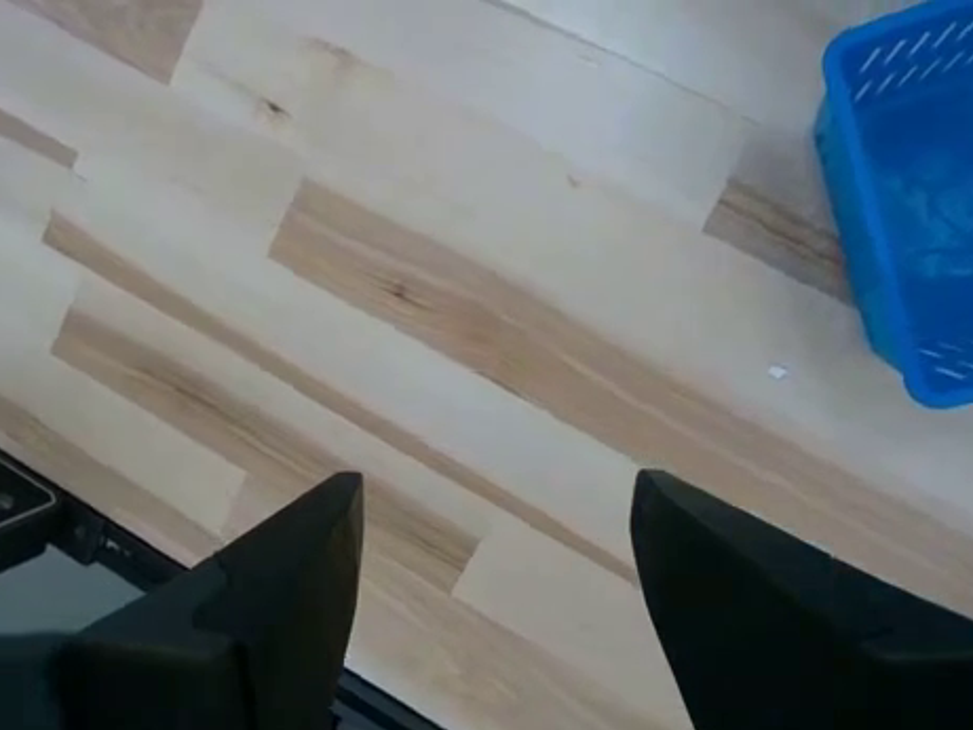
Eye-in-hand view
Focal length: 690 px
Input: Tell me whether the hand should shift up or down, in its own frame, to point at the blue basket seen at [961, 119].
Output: Move the gripper up.
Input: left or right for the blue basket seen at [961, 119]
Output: Right, I think.
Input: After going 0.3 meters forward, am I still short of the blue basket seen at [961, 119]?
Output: No.
